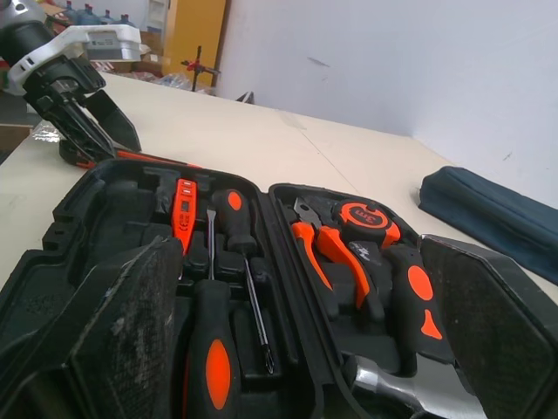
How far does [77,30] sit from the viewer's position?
0.950ft

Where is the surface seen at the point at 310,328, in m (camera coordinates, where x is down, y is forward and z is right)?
(0.064, 0.187, 0.017)

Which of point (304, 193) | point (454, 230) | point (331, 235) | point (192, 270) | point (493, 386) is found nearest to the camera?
point (493, 386)

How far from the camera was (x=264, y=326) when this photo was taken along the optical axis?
189 millimetres

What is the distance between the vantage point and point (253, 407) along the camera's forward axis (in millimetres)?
158

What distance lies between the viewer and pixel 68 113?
296 millimetres

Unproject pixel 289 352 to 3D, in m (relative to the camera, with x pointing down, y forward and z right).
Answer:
(0.072, 0.174, 0.005)

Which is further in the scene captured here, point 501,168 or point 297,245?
point 501,168

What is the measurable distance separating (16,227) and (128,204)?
0.07m

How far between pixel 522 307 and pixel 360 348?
5.85 inches

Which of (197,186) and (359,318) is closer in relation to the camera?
(359,318)

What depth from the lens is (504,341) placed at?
0.211 ft

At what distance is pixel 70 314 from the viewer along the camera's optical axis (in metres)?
0.06

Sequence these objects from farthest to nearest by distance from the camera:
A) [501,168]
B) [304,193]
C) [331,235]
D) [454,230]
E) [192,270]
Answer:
[501,168]
[454,230]
[304,193]
[331,235]
[192,270]

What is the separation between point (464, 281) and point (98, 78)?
35.7cm

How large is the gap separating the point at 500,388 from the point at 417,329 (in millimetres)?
150

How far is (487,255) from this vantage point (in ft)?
0.24

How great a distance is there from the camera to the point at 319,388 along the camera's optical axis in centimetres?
15.4

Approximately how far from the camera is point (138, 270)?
0.07 m

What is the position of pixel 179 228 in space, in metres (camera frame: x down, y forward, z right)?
(0.012, 0.244, -0.072)

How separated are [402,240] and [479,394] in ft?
0.85

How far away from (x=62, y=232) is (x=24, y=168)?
14.5 cm

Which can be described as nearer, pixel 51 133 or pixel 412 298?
pixel 412 298
